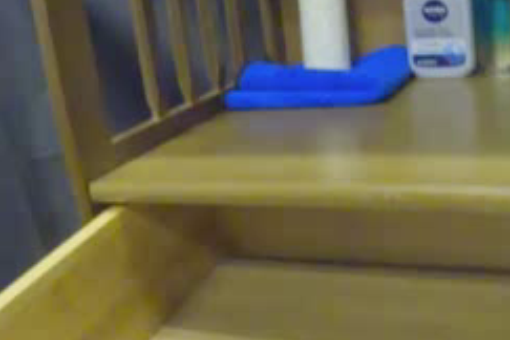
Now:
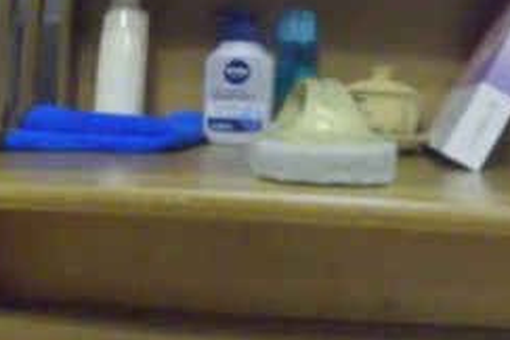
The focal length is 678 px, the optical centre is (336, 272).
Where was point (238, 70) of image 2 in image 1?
[435, 9]
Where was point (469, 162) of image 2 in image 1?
out of view
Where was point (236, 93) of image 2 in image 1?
[436, 31]
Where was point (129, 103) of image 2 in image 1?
[336, 48]
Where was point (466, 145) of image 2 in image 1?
out of view
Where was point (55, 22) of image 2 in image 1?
out of view
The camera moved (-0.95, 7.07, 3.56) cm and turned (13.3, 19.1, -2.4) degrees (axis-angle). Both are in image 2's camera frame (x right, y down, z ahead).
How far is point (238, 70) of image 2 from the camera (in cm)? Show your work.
Same point in image 1: (435, 9)
Lens distortion: too large to triangulate
Depth by eye ≈ 56.8 cm
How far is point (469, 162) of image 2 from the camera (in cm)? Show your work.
Same point in image 1: out of view, so can't triangulate
Depth by eye ≈ 46.5 cm
